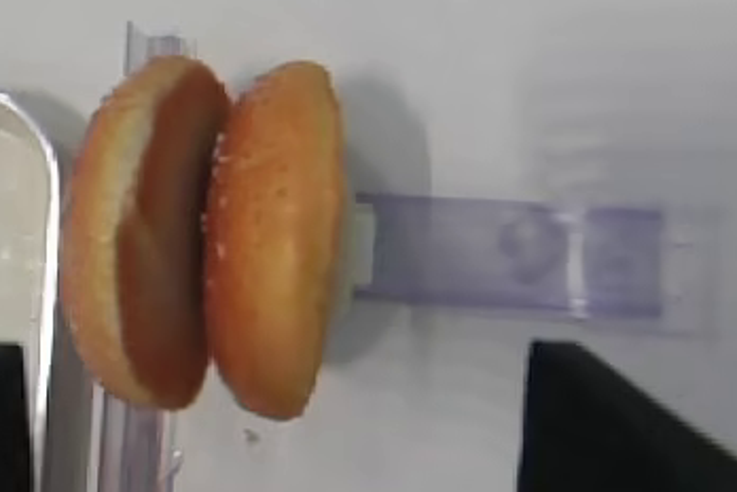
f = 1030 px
> To get my fingers lined up with the bun at (140, 174), which way and how far do I move sideways?
Left by 30mm.
> How much more forward travel do the fingers need to be level with the bun at (140, 174)?
114mm.
